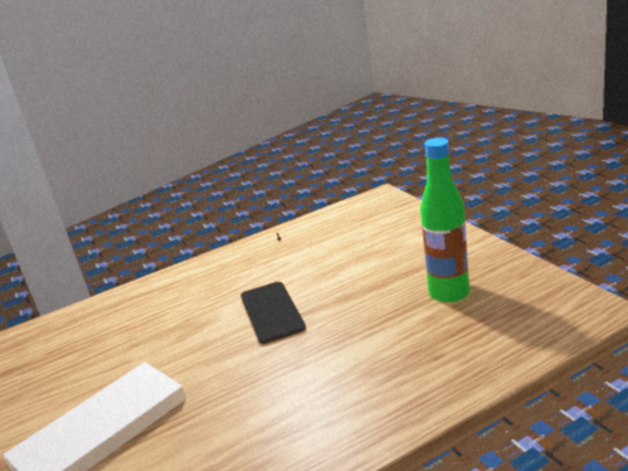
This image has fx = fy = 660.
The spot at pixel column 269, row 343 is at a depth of 36.2 inches.
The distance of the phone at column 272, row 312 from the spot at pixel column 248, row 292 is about 3.1 inches.
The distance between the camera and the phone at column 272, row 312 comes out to 38.2 inches.
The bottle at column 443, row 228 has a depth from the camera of 34.6 inches.
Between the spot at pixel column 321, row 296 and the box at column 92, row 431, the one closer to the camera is the box at column 92, row 431.
